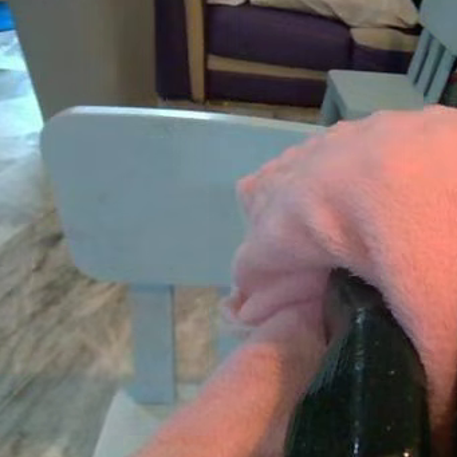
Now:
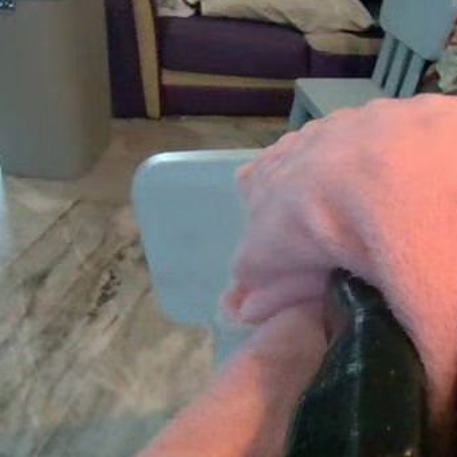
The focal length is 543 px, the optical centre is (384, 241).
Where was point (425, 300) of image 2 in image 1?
moved
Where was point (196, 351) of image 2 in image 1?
[179, 324]
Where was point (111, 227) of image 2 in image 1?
hidden
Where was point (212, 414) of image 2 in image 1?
on the gripper
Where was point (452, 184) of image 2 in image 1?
moved
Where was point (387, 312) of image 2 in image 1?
on the gripper
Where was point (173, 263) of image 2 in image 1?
[74, 214]
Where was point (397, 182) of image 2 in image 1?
moved
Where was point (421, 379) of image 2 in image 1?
on the gripper
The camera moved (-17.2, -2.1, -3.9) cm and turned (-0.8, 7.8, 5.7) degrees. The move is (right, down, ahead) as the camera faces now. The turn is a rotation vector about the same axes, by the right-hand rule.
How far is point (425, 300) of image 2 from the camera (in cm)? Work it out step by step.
Match in image 1: it moved, so can't triangulate
Estimated depth: about 6.8 cm
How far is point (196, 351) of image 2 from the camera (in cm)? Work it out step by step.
Match in image 1: (179, 324)
Lens distortion: small
Corrected for the turn = (179, 324) rotated by (0.8, -7.8, -5.7) degrees = (100, 346)
Shift in x = 100 - 196 = -96 px
Pixels from centre = 100 - 384 = -284 px
Depth = (focal length * move right - pixels from centre * move ahead) / shift = (543 * (-17.2) - (-284) * (-3.9)) / (-96) = (-9339.6 - 1107.6) / (-96) = -10447.2 / (-96) = 108.8 cm
